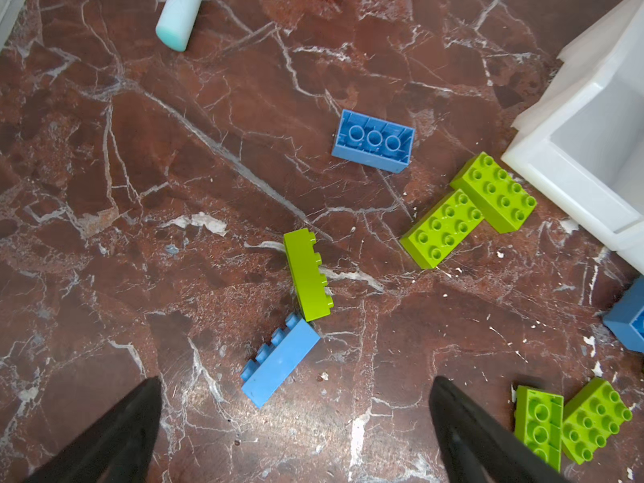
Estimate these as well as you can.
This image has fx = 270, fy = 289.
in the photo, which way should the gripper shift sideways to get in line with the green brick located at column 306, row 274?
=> Right
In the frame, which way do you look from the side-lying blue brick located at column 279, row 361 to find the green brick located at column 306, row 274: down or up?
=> Up
